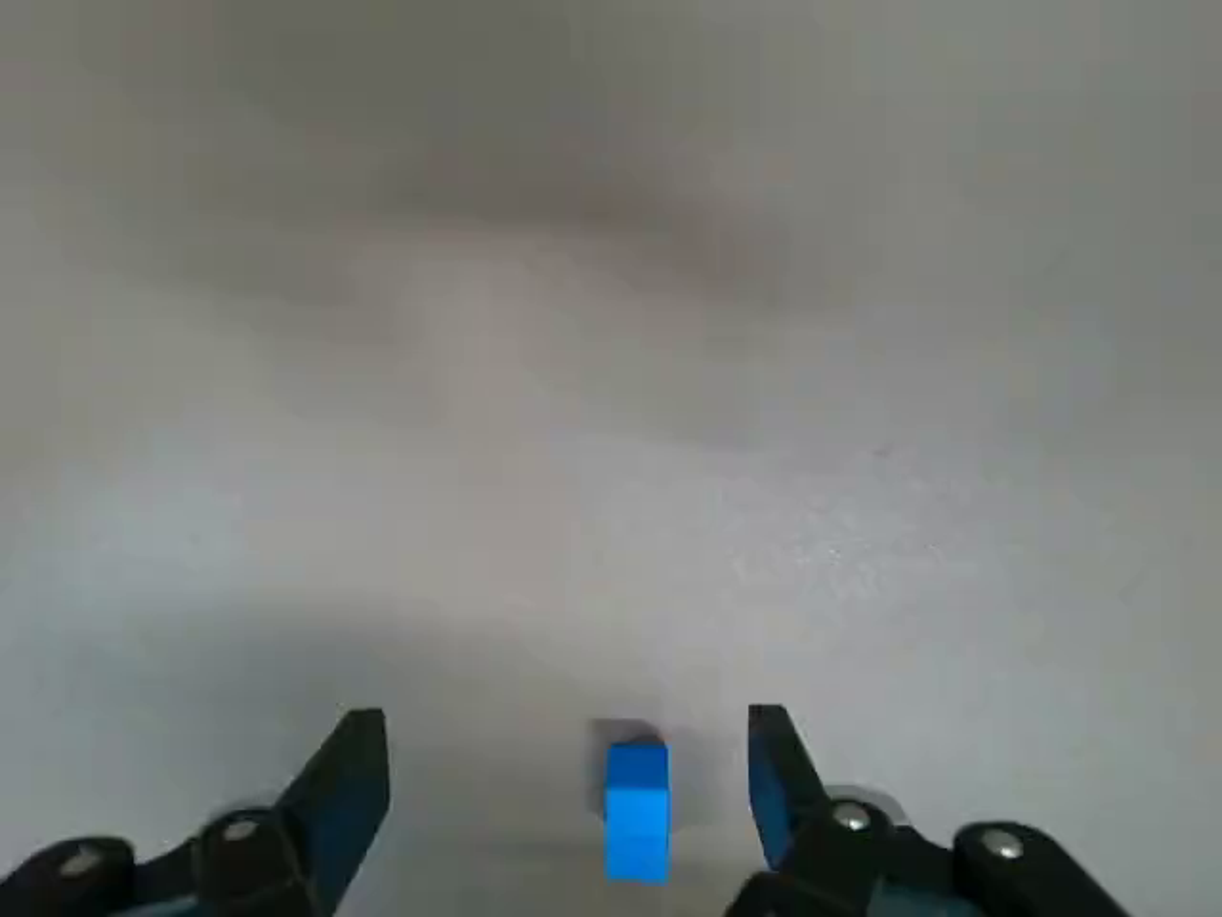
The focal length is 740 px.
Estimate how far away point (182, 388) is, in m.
0.201
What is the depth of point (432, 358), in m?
0.198
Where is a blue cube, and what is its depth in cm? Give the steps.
Pixel: (634, 803)
Edges: (636, 744), (636, 881)
Size in pixels = 881 − 744 = 137 px
Real size ≈ 4.2 cm
Distance from the camera = focal length × real size ÷ size in pixels = 740 × 4.2 ÷ 137 = 22.7 cm
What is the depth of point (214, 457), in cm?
21.0
